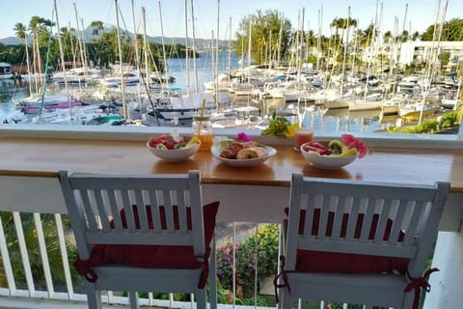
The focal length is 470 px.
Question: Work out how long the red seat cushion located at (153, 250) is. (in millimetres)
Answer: close to 446 millimetres

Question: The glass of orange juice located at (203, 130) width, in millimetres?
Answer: Close to 81 millimetres.

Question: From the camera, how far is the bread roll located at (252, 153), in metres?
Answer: About 1.696 metres from the camera.

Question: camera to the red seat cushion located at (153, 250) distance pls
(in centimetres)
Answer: Its depth is about 148.2 centimetres.

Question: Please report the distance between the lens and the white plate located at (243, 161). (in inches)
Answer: That's 65.6 inches.

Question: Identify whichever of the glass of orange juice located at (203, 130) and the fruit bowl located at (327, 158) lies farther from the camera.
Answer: the glass of orange juice

